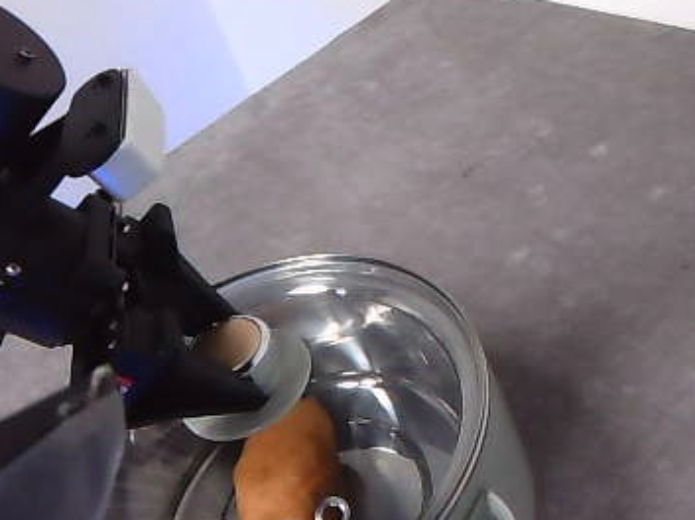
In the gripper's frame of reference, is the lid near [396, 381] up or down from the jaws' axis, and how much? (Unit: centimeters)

It's 22.3 cm down.

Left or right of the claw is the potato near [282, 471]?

The answer is left.

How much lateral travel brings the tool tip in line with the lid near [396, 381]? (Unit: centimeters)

1.5 cm left or so.

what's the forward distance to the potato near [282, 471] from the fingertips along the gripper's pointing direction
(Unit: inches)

Close to 10.8 in.

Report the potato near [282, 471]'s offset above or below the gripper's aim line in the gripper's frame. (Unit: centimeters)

It's 22.1 cm down in the gripper's frame.

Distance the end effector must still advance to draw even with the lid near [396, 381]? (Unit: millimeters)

368 mm or so.

